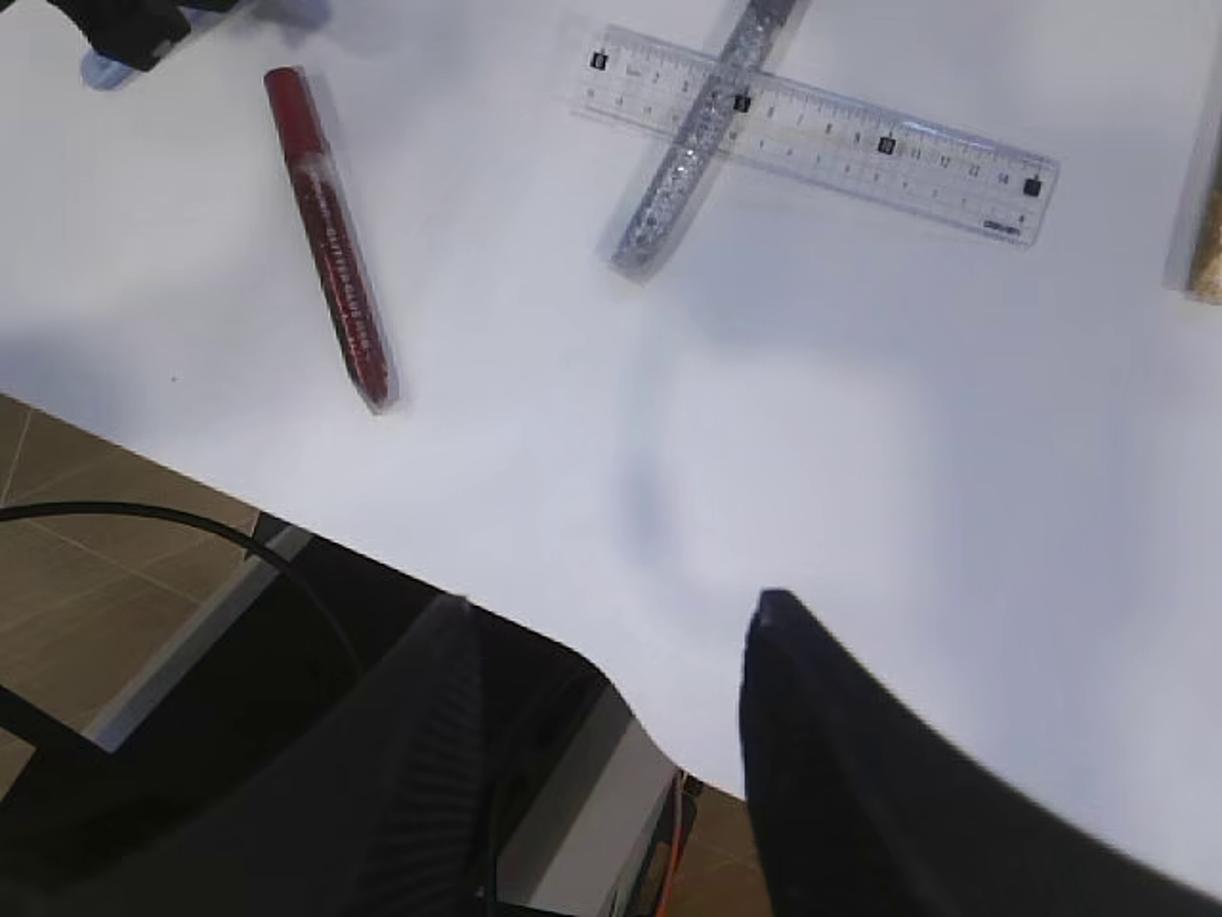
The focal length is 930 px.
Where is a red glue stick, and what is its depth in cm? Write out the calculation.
Pixel: (327, 241)
Endpoints: (281, 67), (380, 410)
Size in pixels = √((380 − 281)² + (410 − 67)²) = 357 px
True size ≈ 13.1 cm
Depth = focal length × true size / size in pixels = 930 × 13.1 / 357 = 34.1 cm
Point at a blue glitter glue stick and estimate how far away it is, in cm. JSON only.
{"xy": [697, 146], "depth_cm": 32.6}
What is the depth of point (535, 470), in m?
0.350
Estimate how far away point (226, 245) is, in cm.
36.7
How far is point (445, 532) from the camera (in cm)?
35.8
